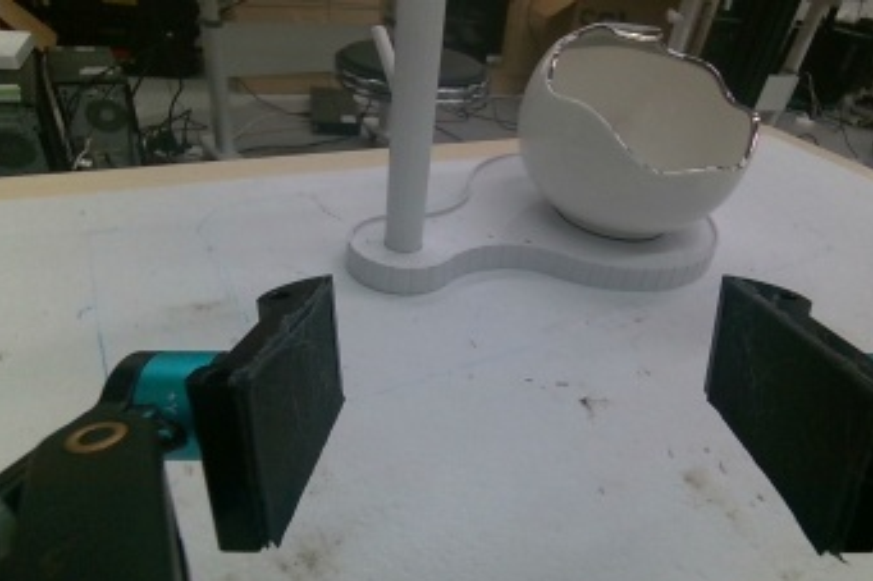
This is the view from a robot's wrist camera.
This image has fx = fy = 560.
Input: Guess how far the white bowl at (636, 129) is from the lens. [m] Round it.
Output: Roughly 0.37 m
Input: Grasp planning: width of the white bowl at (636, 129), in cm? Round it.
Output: Roughly 12 cm
